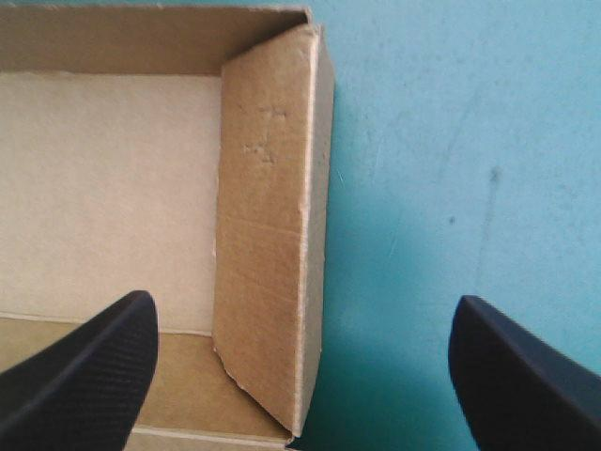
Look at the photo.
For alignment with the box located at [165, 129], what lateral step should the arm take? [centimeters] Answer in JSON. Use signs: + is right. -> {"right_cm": -9.2}
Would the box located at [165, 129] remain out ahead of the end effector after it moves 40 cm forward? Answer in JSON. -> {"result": false}
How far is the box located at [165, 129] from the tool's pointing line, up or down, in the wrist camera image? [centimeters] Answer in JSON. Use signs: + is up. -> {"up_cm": 0.9}
